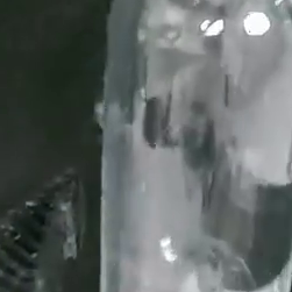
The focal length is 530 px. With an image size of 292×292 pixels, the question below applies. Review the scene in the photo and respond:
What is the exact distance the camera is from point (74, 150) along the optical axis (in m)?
0.132

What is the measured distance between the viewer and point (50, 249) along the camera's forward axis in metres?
0.110

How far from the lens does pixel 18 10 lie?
0.117 metres

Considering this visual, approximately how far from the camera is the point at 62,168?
0.437 ft

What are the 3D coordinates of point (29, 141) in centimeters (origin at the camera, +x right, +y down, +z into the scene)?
(-2.9, -0.1, 12.9)

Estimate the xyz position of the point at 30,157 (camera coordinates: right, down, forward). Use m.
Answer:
(-0.029, 0.003, 0.130)

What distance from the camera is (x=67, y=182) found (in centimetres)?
12.9

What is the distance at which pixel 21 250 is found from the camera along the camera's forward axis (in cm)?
10.6

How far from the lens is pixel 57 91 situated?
125 mm

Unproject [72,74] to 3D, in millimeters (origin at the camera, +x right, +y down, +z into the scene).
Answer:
(-18, -17, 125)

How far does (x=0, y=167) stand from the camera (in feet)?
0.425

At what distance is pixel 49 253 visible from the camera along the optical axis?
0.110 metres
